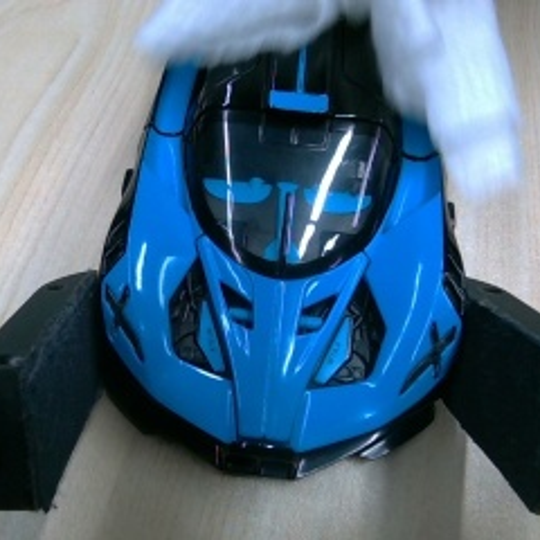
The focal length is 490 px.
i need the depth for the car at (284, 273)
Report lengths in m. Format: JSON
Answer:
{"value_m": 0.079}
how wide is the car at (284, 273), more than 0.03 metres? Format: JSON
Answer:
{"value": true}
